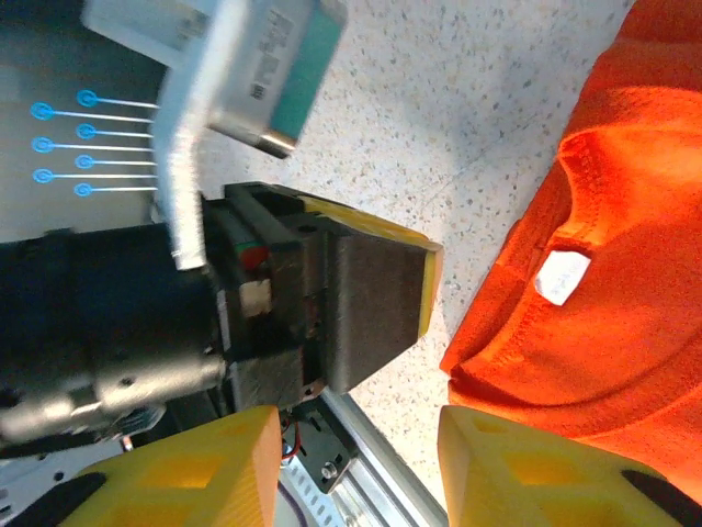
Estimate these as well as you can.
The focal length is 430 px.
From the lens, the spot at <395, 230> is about 17 cm away.
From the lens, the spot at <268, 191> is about 15 cm away.
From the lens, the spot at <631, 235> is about 18 cm away.
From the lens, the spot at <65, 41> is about 40 cm away.
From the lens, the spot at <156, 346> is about 11 cm away.
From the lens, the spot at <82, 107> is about 44 cm away.
